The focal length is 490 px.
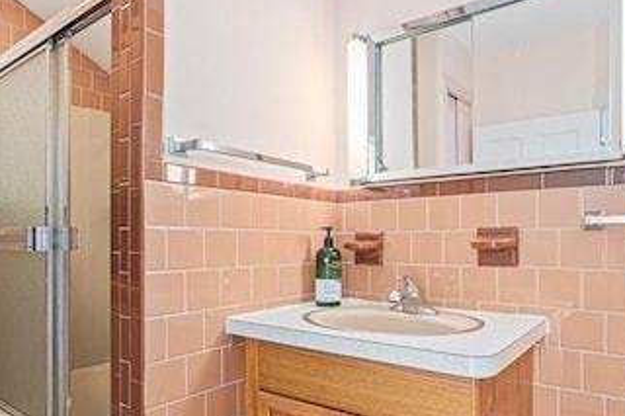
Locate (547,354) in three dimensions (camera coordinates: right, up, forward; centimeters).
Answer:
(64, -40, 125)

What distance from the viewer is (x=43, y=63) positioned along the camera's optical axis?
1.96m

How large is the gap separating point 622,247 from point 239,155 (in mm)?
1003

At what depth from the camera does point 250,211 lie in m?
1.44

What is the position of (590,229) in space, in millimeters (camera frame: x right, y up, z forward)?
(718, -59, 1208)

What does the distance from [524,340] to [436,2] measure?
107 cm

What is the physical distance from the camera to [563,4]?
133cm

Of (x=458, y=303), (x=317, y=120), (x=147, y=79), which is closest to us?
(x=147, y=79)

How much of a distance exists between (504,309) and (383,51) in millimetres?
942

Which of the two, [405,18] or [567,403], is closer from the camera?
[567,403]

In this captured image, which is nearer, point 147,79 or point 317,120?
point 147,79

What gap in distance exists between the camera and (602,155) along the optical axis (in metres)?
1.21

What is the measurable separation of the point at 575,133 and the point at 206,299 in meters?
1.08

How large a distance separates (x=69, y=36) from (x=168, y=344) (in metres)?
1.27

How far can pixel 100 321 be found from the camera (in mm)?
1796

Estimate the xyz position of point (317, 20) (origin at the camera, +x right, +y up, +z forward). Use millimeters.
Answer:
(24, 641, 1737)

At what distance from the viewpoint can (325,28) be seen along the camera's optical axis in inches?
69.7

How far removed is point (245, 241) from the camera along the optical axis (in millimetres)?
1416

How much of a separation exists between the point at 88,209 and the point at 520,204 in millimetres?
1535

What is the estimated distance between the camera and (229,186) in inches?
54.3

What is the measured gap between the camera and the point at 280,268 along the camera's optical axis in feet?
5.03

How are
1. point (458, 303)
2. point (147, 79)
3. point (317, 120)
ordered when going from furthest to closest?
point (317, 120) > point (458, 303) > point (147, 79)

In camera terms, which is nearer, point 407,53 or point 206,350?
point 206,350
